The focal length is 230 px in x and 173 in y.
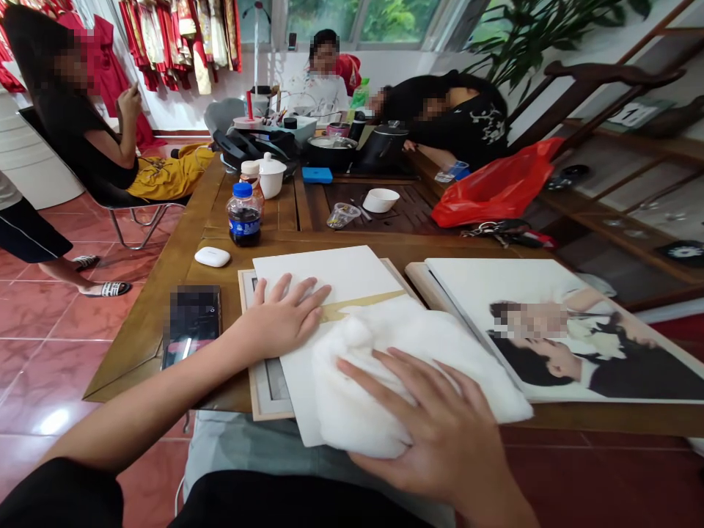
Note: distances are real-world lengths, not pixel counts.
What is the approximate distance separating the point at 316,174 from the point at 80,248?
1.621m

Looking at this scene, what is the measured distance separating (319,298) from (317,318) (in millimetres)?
39

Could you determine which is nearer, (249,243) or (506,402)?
(506,402)

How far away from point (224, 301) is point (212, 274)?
77mm

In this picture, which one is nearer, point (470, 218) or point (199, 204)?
point (199, 204)

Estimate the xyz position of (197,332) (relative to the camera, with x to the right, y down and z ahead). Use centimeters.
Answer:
(-19.9, 12.5, 26.5)

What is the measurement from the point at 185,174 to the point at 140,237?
882 millimetres

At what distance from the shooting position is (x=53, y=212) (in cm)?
124.7

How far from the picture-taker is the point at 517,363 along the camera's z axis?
0.371 m

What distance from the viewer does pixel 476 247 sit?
0.647 meters

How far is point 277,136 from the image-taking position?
71.9cm

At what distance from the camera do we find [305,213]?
587mm

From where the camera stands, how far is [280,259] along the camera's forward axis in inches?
14.25

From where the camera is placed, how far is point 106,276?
0.901m

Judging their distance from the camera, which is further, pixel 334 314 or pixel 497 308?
pixel 497 308

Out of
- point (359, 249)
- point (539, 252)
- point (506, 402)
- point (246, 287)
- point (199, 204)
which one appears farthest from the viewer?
point (539, 252)

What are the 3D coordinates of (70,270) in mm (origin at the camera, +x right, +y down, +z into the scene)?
(-1296, 37, 720)

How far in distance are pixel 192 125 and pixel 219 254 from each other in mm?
3623

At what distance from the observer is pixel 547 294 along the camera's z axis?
493 millimetres

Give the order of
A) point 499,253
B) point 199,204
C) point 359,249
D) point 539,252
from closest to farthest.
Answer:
point 359,249
point 199,204
point 499,253
point 539,252

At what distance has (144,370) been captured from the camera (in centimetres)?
21.7

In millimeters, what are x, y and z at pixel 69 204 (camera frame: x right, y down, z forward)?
(-2391, -738, 1344)

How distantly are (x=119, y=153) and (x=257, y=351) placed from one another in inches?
44.45
